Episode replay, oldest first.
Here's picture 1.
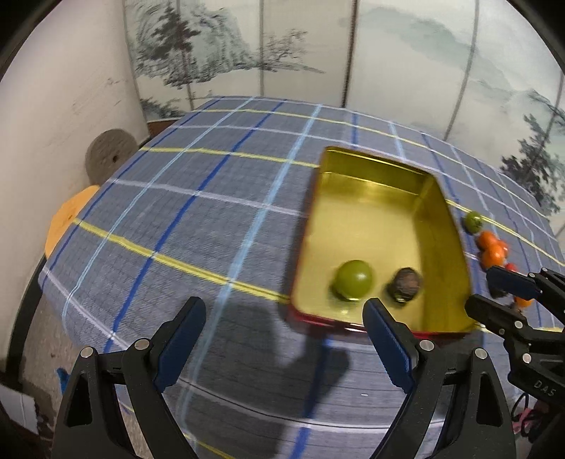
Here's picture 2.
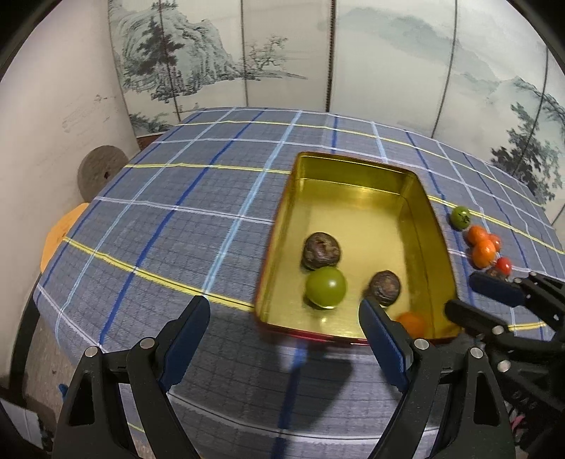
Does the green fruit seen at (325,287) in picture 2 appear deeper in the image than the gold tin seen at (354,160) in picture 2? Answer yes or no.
no
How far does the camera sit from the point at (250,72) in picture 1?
90.6 centimeters
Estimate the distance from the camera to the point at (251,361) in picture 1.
16.2 centimeters
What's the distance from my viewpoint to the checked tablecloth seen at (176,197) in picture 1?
28.1 centimeters
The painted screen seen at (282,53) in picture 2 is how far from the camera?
70.6 centimeters
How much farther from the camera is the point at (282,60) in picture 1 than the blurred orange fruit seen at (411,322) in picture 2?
62.5 centimeters
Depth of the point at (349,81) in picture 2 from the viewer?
67.7 centimeters
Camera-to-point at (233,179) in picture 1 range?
30.5 centimeters
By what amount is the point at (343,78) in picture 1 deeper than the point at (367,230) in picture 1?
43.7 centimeters
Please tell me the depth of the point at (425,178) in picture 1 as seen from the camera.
26.4 centimeters
